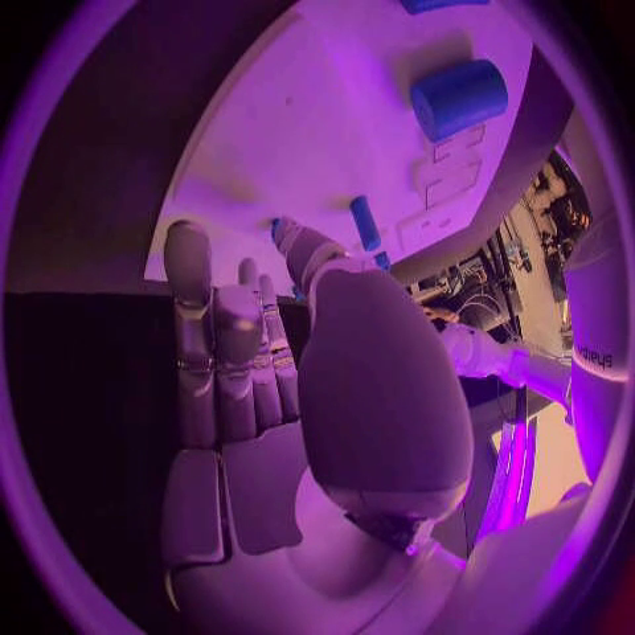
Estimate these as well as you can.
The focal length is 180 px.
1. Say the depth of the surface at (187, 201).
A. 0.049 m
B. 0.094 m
B
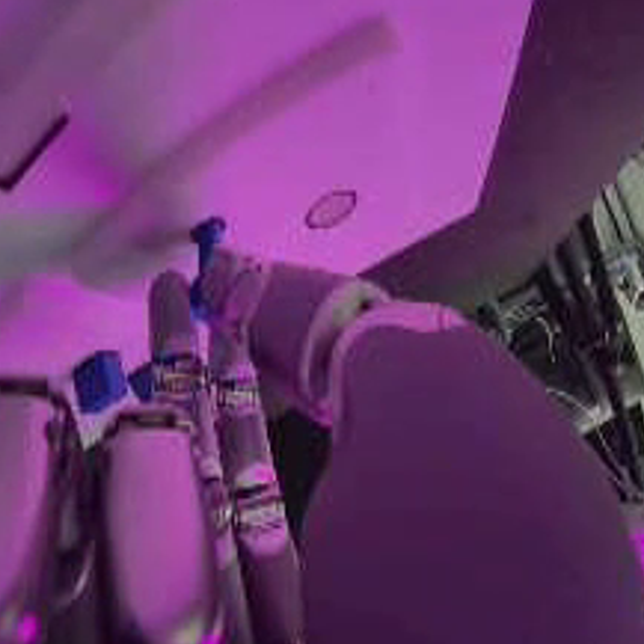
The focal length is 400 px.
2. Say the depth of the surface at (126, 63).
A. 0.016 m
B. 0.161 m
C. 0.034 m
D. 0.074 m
D
